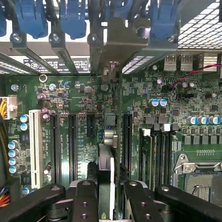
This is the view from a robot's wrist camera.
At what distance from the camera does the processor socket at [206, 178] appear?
About 22.5 cm
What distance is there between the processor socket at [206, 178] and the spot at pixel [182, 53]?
About 15.0 cm
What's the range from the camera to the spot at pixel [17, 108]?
About 19.8 cm
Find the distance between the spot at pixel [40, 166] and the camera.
About 19.7 cm
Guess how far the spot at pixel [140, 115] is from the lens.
About 21.3 cm
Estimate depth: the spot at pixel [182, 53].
About 18.8 cm
